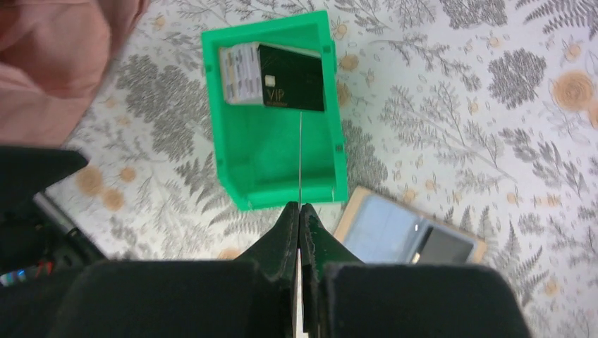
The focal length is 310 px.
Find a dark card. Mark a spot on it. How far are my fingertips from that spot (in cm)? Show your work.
Where the fingertips would meet: at (300, 210), depth ≈ 14.9 cm
Dark card: at (291, 70), depth ≈ 30.6 cm
Ahead = object depth − fingertip depth = 30.6 − 14.9 = 15.7 cm
Right of the fingertips ≈ -1.0 cm
Down from the fingertips ≈ -12.1 cm
Total distance = √(ahead² + right² + down²) = √(15.7² + (-1.0)² + (-12.1)²) = 19.8 cm
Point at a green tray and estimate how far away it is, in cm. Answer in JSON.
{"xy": [256, 129], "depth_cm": 35.9}
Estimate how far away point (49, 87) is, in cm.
34.9
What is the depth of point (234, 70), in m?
0.29
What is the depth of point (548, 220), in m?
0.33
